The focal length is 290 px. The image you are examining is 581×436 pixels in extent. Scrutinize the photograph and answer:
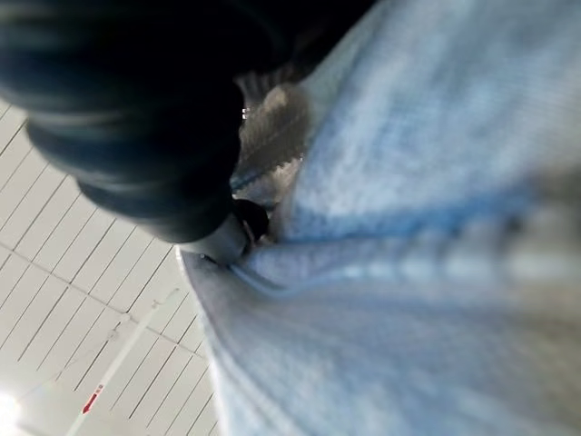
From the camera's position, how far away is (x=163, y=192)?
0.073 metres

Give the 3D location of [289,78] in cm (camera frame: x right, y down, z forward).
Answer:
(0.4, -4.8, 9.0)

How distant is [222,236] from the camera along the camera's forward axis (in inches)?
3.53

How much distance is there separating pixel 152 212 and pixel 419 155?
0.069 metres

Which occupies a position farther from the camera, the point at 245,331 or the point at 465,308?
the point at 245,331

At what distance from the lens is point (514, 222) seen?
0.056 m

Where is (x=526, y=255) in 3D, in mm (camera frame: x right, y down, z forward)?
(45, 4, 51)

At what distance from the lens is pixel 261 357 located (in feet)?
0.254

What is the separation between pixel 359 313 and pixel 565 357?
0.036 m

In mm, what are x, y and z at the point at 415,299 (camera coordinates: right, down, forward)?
(30, 15, 62)

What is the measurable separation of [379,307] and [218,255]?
51mm

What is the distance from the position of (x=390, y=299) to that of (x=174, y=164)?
2.31 inches

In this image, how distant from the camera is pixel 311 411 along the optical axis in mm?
65

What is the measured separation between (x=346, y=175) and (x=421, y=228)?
0.079 ft

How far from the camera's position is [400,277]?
2.55 inches

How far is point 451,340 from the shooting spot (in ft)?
0.182

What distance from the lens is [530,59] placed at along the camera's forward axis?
0.057m

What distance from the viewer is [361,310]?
0.227 feet

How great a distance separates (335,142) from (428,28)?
3.2 cm

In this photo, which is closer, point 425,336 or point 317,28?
point 425,336
